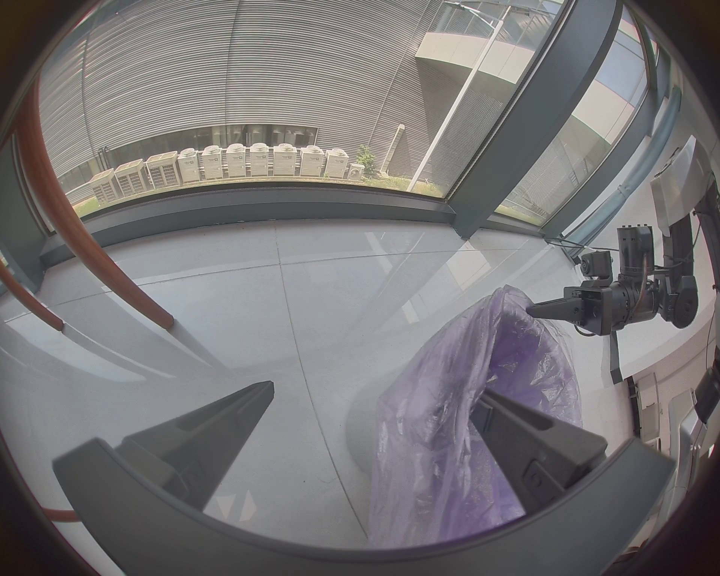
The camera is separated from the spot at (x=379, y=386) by 31.6 centimeters.
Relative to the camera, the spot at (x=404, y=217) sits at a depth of 59.7 centimeters.
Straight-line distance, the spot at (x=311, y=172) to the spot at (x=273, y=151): 11.4 centimeters.
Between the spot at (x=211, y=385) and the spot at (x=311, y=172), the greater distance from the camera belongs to the spot at (x=311, y=172).
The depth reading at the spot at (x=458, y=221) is 66.8 centimeters.
